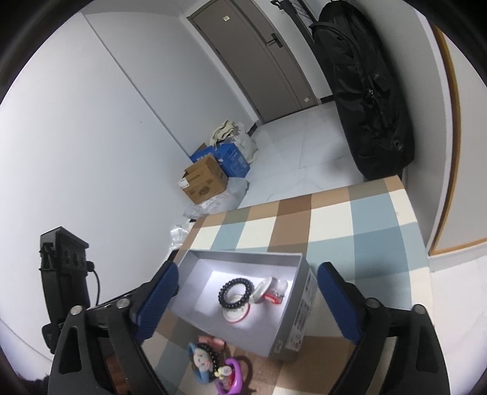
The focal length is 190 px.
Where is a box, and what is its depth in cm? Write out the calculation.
Position in the image: (203, 180)
Edges: (185, 193), (221, 168)
Apparent size = sqrt((221 - 185)**2 + (193 - 168)**2) = 44 px
Real size ~ 29.8 cm
Depth = focal length * real size / apparent size = 190 * 29.8 / 44 = 128.7 cm
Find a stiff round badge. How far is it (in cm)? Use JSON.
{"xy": [232, 316], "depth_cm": 21.5}
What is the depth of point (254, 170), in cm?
151.3
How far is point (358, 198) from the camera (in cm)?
24.5
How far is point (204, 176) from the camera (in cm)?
116.0
